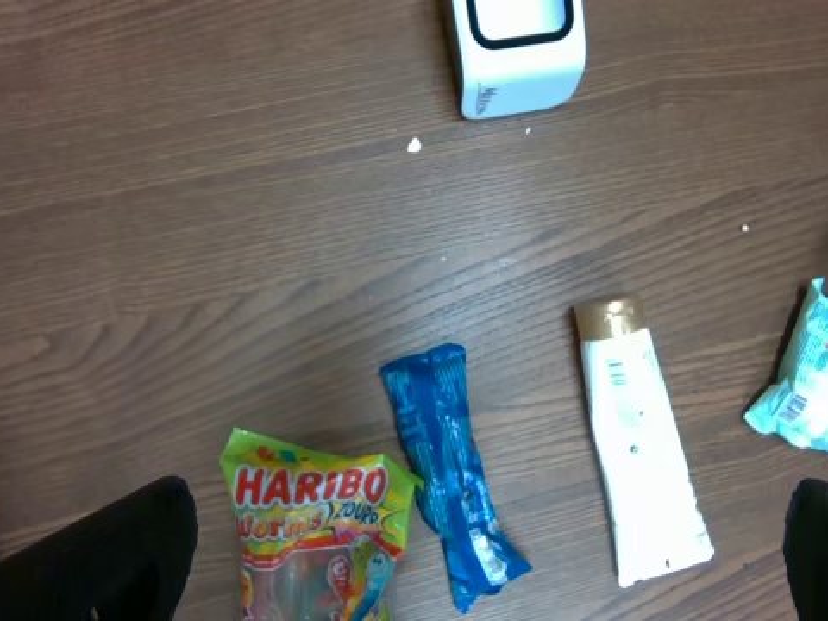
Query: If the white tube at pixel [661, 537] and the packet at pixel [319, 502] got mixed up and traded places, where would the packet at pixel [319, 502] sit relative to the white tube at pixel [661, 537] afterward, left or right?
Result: right
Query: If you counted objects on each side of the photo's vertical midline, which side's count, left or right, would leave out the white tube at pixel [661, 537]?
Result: left
